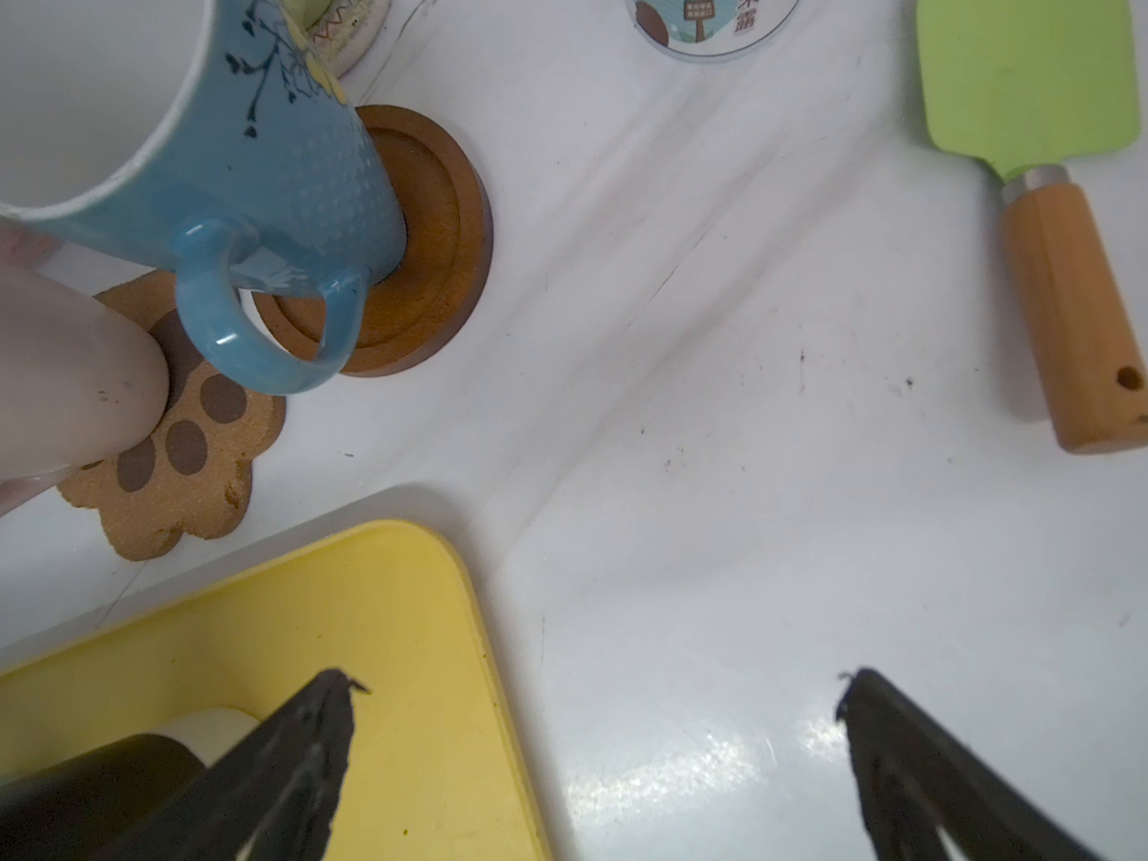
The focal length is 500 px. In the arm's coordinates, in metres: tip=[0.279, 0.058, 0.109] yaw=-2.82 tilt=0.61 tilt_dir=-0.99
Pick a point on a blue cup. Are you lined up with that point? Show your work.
Blue cup: pixel (85, 102)
Where the gripper would land if it went straight down: (632, 587)
Gap right in the image ≈ -0.148 m
Gap up in the image ≈ 0.139 m
Image right, in the arm's axes = (cos(yaw), sin(yaw)) = (cos(-2.82), sin(-2.82)) = (-0.949, -0.316)
Image up, in the arm's axes = (-sin(yaw), cos(yaw)) = (0.316, -0.949)
Move = gap right × image right + gap up × image up = -0.148 × (-0.949, -0.316) + 0.139 × (0.316, -0.949) = (0.184, -0.085) m
Goal = tip + move = (0.279, 0.058) + (0.184, -0.085) = (0.463, -0.027) m
Length of the move = √(0.184² + (-0.085)²) = 0.203 m
Lined up (within 0.02 m)? 0.203 ≥ 0.02, so no
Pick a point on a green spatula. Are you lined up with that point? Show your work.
Green spatula: pixel (1026, 55)
Where the gripper would land if it went straight down: (632, 587)
Gap right in the image ≈ 0.145 m
Gap up in the image ≈ 0.179 m
Image right, in the arm's axes = (cos(yaw), sin(yaw)) = (cos(-2.82), sin(-2.82)) = (-0.949, -0.316)
Image up, in the arm's axes = (-sin(yaw), cos(yaw)) = (0.316, -0.949)
Move = gap right × image right + gap up × image up = 0.145 × (-0.949, -0.316) + 0.179 × (0.316, -0.949) = (-0.081, -0.216) m
Goal = tip + move = (0.279, 0.058) + (-0.081, -0.216) = (0.198, -0.158) m
Length of the move = √((-0.081)² + (-0.216)²) = 0.231 m
Lined up (within 0.02 m)? 0.231 ≥ 0.02, so no
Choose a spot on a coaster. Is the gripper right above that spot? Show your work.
Coaster: pixel (424, 301)
Where the gripper would land if it went straight down: (632, 587)
Gap right in the image ≈ -0.083 m
Gap up in the image ≈ 0.106 m
Image right, in the arm's axes = (cos(yaw), sin(yaw)) = (cos(-2.82), sin(-2.82)) = (-0.949, -0.316)
Image up, in the arm's axes = (-sin(yaw), cos(yaw)) = (0.316, -0.949)
Move = gap right × image right + gap up × image up = -0.083 × (-0.949, -0.316) + 0.106 × (0.316, -0.949) = (0.112, -0.074) m
Goal = tip + move = (0.279, 0.058) + (0.112, -0.074) = (0.391, -0.016) m
Length of the move = √(0.112² + (-0.074)²) = 0.134 m
Lined up (within 0.02 m)? 0.134 ≥ 0.02, so no
